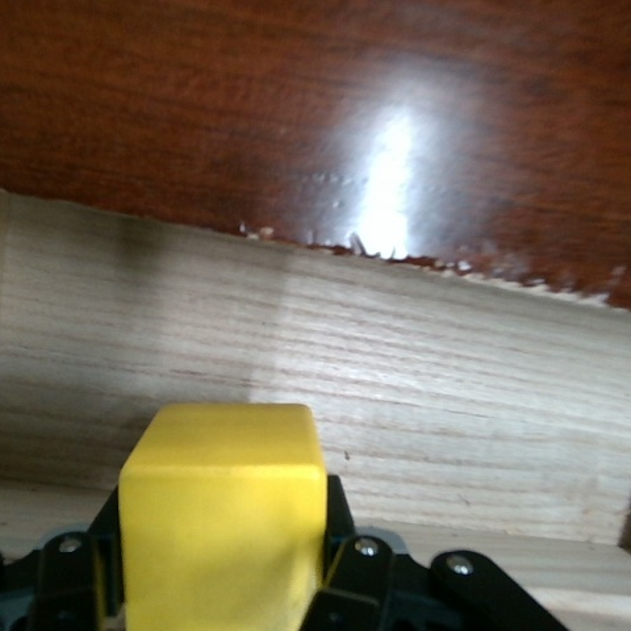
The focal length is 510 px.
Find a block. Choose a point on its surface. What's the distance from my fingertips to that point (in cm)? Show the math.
Where the fingertips would meet: at (235, 502), depth ≈ 16.4 cm
Block: at (222, 483), depth ≈ 12.1 cm
Ahead = object depth - fingertip depth = 12.1 - 16.4 = -4.3 cm
Right of the fingertips ≈ 0.0 cm
Down from the fingertips ≈ -2.0 cm
Straight-line distance = √(ahead² + right² + down²) = √((-4.3)² + 0.0² + (-2.0)²) = 4.7 cm
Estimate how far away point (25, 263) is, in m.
0.197
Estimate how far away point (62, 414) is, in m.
0.206
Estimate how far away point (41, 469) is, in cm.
20.9
